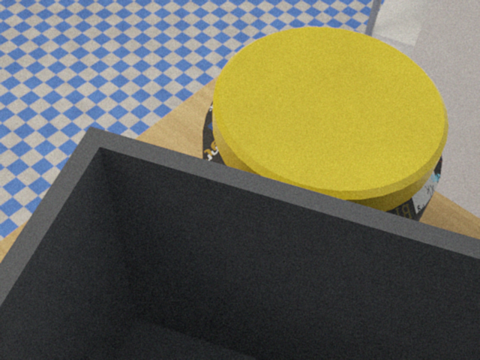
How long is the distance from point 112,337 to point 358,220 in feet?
0.41

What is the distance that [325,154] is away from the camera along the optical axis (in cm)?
19.3

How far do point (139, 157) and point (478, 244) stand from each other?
3.73 inches

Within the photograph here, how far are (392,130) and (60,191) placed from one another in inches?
4.28

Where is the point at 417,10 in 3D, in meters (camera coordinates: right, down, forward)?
(0.467, -0.448, 1.588)

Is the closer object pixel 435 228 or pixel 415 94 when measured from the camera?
pixel 435 228

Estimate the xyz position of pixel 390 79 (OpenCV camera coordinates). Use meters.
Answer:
(0.054, -0.036, 0.216)

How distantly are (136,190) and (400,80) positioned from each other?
0.336ft

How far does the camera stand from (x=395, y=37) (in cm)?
151.5

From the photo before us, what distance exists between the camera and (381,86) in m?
0.21

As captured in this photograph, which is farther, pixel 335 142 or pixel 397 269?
pixel 335 142

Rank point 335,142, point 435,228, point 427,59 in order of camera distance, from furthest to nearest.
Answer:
point 427,59 > point 335,142 > point 435,228

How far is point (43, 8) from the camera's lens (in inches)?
70.40

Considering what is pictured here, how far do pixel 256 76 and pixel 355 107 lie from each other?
0.04m

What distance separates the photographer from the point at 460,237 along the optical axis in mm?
160

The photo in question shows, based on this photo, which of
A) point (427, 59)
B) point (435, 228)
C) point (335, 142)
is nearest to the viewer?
point (435, 228)

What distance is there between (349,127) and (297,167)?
26mm

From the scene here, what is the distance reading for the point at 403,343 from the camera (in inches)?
8.04

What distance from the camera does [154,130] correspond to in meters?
0.34

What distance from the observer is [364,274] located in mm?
179

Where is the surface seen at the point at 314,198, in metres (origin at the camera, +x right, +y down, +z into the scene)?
(0.020, 0.005, 0.165)

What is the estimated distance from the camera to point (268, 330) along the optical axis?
0.758 ft
